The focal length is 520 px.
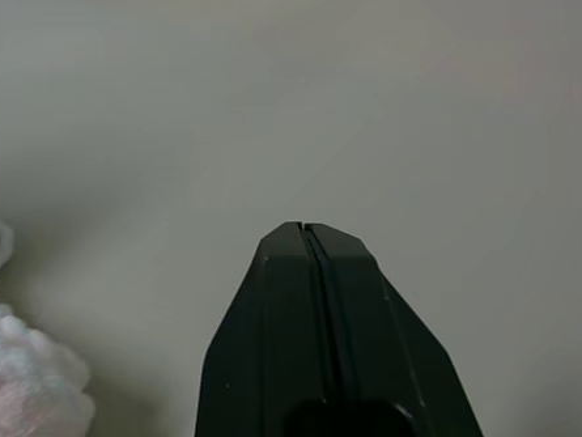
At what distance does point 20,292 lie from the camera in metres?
0.206

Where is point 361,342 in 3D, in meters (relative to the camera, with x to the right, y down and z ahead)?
(0.008, 0.015, 0.065)

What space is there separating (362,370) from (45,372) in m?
0.095

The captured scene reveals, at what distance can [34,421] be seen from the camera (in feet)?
0.401

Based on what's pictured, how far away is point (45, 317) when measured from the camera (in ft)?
0.646

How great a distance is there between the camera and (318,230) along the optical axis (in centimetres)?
8.6

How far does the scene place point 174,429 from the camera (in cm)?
16.1

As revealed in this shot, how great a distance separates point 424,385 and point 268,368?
0.061ft

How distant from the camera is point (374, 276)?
0.074 metres

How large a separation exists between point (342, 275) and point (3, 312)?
4.38 inches

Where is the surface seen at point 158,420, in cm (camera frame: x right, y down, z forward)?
(-4.2, 6.3, 16.3)

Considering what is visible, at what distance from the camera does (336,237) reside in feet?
0.274

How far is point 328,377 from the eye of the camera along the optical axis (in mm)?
62

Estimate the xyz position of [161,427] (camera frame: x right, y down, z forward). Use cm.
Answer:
(-4.0, 6.5, 16.1)

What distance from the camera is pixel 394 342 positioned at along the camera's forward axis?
67mm
